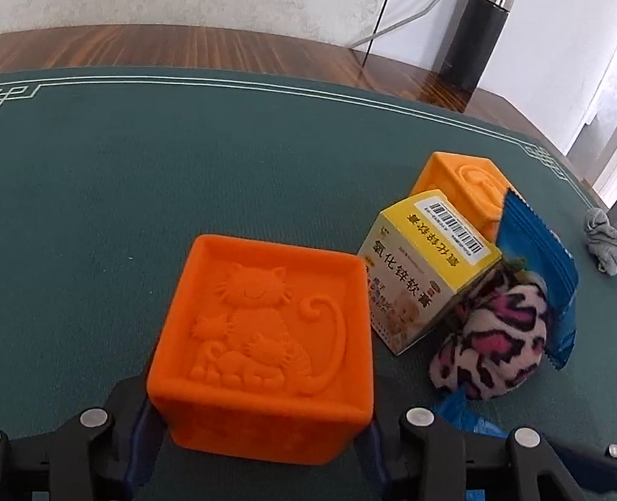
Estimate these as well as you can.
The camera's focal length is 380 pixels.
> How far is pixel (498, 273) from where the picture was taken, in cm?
15.1 cm
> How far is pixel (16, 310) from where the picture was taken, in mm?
120 mm
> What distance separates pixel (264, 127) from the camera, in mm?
266 mm
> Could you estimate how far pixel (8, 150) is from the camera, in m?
0.178 m
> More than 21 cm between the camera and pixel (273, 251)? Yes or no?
no
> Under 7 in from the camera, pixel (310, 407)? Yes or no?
yes
